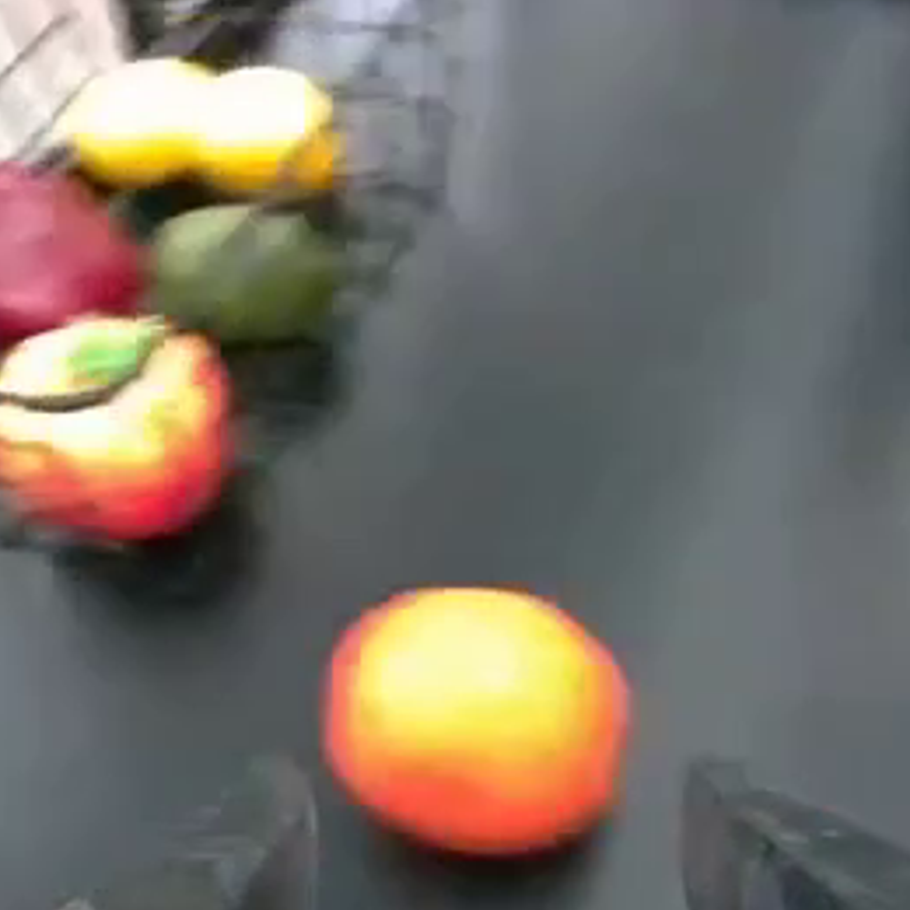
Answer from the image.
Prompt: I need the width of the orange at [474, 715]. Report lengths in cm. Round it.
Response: 8

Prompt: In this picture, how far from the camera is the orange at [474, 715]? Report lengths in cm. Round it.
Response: 28

